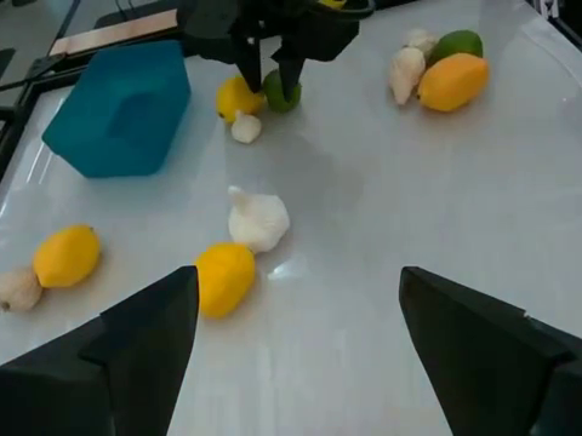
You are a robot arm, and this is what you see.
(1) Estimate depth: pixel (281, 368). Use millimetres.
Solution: 298 mm.
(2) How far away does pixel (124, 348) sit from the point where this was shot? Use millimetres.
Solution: 61 mm.
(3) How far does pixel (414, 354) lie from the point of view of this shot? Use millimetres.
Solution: 290 mm.
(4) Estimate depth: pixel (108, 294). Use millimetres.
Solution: 363 mm.
